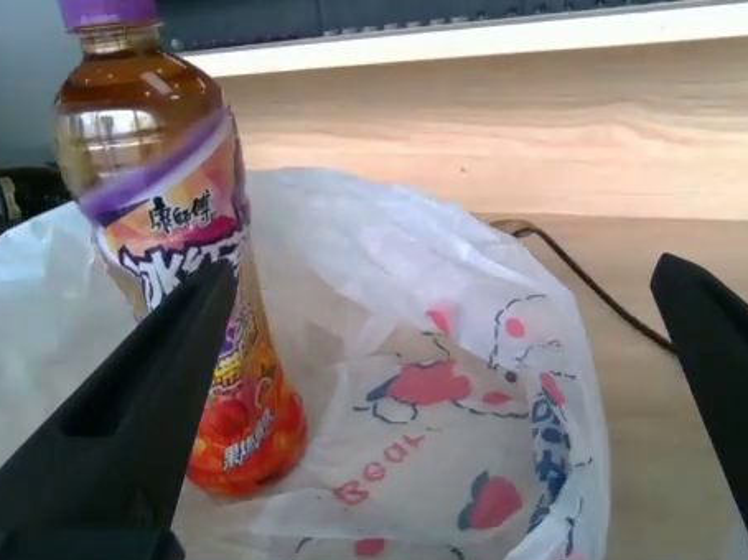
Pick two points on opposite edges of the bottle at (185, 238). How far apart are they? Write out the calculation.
Real span: about 5.5 cm
Edges: (106, 261), (248, 221)
Span in pixels = sqrt((248 - 106)^2 + (261 - 221)^2) = 148 px
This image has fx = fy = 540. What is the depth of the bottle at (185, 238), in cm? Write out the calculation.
Depth = focal length * real span / span in pixels = 540 * 5.5 / 148 = 20.1 cm
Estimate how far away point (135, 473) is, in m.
0.077
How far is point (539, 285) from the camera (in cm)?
28.5
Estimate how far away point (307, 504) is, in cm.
25.4
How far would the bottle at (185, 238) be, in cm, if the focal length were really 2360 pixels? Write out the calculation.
Depth = focal length * real span / span in pixels = 2360 * 5.5 / 148 = 87.7 cm
